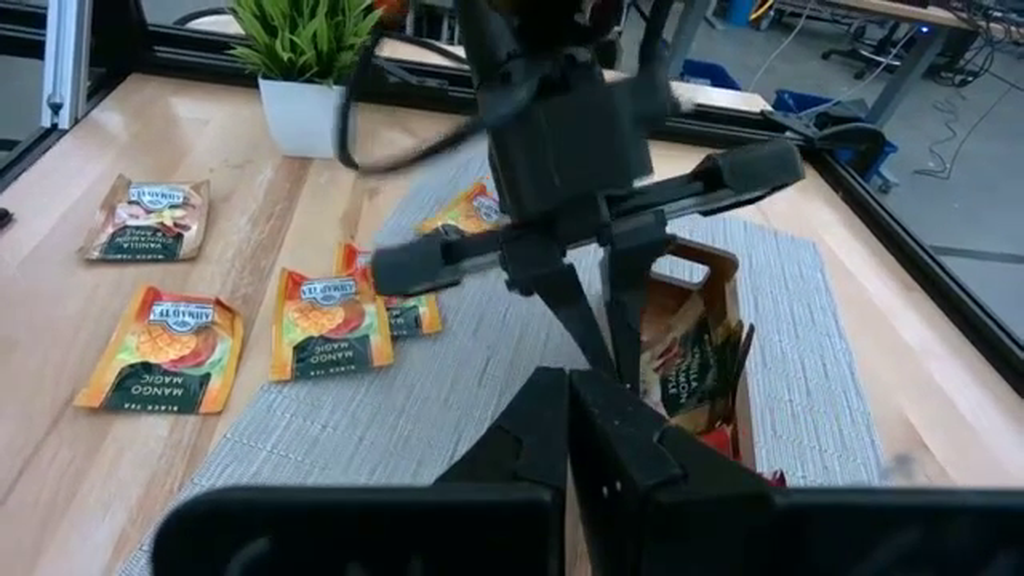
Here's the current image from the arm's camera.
Quick one: depth of the orange mango sachet at (164, 348)? Use mm.
Answer:
276 mm.
Let me know the depth of the paler sachet at (151, 216). Use mm.
Answer:
346 mm.
To pick up the orange mango sachet at (164, 348), how wide is it across? Use mm.
Answer:
67 mm.
Give the 3D distance separating the paler sachet at (151, 216) and the orange mango sachet at (164, 348). Use mm.
Answer:
120 mm.
